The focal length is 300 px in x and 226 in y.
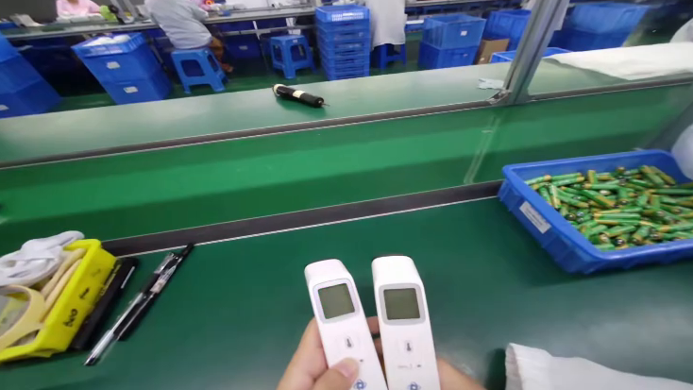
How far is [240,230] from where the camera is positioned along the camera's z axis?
1.362 feet

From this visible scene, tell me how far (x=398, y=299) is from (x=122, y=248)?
385 millimetres

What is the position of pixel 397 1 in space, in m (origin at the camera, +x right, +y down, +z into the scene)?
(0.490, -2.442, 2.587)

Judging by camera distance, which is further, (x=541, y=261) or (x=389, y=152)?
(x=389, y=152)

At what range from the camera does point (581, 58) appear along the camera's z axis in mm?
951

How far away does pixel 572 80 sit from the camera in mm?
954

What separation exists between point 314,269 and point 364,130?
1.707 feet

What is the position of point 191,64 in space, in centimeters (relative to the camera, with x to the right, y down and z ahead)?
(-152.2, -169.7, 271.1)

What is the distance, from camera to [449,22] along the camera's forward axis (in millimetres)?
2575

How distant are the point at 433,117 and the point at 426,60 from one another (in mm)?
2948

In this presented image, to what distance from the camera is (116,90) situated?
257.9 centimetres

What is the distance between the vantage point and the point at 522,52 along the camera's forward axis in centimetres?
60.2

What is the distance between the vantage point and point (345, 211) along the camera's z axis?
43.6 cm

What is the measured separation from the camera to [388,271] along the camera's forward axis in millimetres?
237

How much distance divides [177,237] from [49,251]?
12.8cm

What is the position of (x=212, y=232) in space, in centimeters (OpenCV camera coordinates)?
(-18.6, 6.8, 41.3)

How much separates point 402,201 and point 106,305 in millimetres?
398

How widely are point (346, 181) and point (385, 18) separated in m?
3.058

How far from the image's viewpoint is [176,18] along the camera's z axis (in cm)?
238.3
